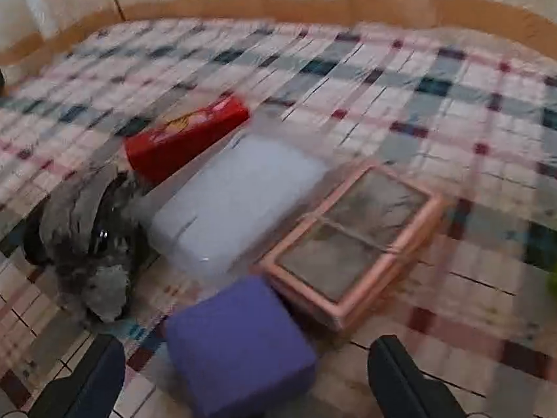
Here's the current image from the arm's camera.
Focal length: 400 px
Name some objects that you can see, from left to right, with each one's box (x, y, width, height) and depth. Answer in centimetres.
- black gray crumpled object: [24, 164, 125, 159], 13.2 cm
- red small box: [125, 94, 125, 92], 18.4 cm
- clear plastic white case: [138, 116, 207, 170], 15.3 cm
- pink framed box: [259, 161, 189, 170], 13.6 cm

